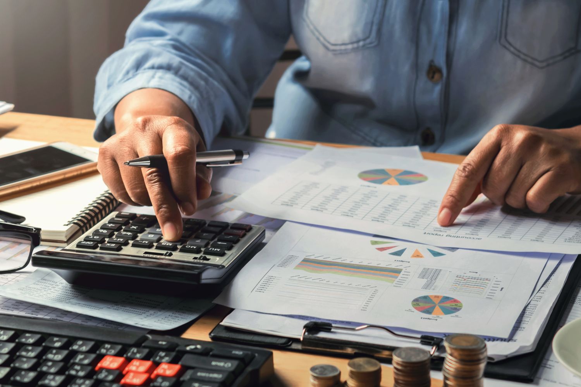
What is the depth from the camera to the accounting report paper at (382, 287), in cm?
115.5
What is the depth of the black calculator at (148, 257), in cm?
117.1
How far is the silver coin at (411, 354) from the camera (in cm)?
100.7
